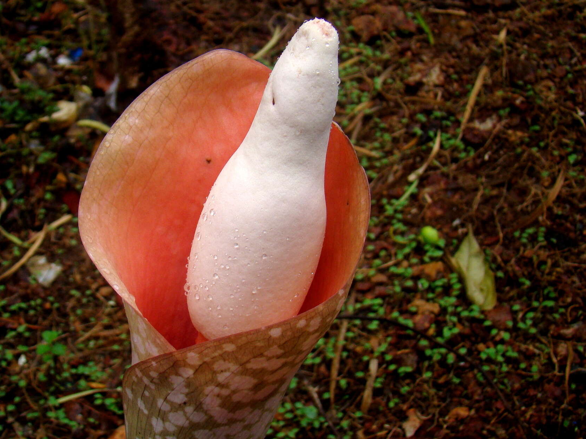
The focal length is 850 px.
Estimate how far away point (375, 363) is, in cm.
42.9
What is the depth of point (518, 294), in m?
0.438
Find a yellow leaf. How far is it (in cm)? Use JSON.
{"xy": [475, 273], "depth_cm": 44.3}
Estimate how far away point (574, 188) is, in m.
0.464
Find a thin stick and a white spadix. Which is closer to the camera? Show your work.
Thin stick: at (336, 361), depth ≈ 43.1 cm
White spadix: at (269, 199), depth ≈ 28.9 cm
Depths: 28.9 < 43.1
Closer: white spadix
